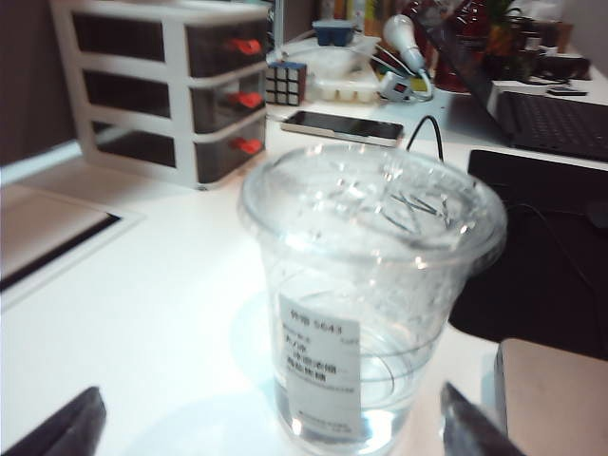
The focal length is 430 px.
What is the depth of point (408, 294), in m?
0.132
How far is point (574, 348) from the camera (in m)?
0.257
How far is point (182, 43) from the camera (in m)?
0.358
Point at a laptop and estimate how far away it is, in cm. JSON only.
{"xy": [556, 399], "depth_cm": 20.4}
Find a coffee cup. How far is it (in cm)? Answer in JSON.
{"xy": [370, 285], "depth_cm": 12.8}
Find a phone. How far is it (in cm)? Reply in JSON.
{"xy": [347, 126], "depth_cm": 60.7}
